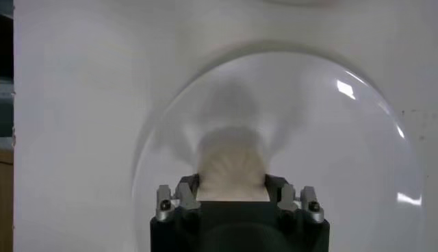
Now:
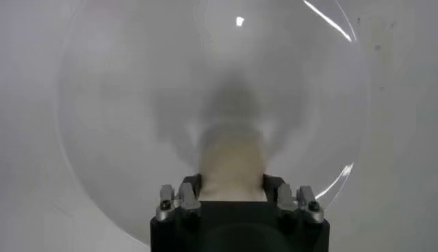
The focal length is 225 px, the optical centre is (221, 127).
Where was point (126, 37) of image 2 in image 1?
[194, 140]
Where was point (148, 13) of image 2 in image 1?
[215, 118]
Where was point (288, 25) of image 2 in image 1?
[342, 124]
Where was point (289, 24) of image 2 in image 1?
[343, 122]
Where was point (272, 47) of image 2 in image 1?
[326, 144]
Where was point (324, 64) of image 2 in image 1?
[374, 157]
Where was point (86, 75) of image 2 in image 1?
[158, 178]
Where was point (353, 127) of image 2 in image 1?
[404, 217]
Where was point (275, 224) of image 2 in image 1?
on the gripper
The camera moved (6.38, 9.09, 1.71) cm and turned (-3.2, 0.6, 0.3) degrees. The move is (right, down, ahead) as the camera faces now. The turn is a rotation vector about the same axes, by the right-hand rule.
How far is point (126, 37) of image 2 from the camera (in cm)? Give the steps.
In image 1: (194, 140)
Lens distortion: small
Without the rotation = (194, 140) rotated by (3.2, -0.6, -0.3) degrees = (192, 128)
Parallax in y = 128 - 37 = 91 px
Pixels from centre = 128 - 127 = 1 px
Depth = (focal length * move down - pixels from centre * move ahead) / parallax = (225 * 9.09 - 1 * 1.71) / 91 = (2045.25 - 1.71) / 91 = 2043.54 / 91 = 22.5 cm
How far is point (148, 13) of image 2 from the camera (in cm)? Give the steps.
In image 1: (215, 118)
Lens distortion: small
Without the rotation = (215, 118) rotated by (3.2, -0.6, -0.3) degrees = (213, 105)
Parallax in y = 105 - 13 = 92 px
Pixels from centre = 105 - 127 = -22 px
Depth = (focal length * move down - pixels from centre * move ahead) / parallax = (225 * 9.09 - (-22) * 1.71) / 92 = (2045.25 - (-37.62)) / 92 = 2082.87 / 92 = 22.6 cm
